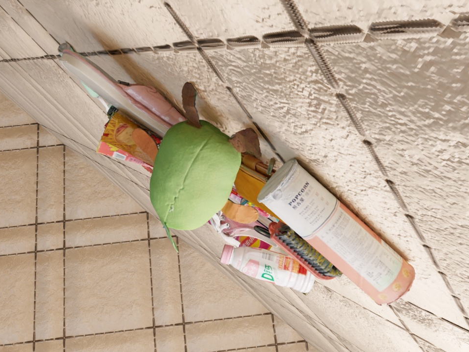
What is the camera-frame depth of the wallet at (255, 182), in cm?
67.5
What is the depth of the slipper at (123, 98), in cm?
72.9
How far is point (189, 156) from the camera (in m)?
0.611
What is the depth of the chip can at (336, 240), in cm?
57.6
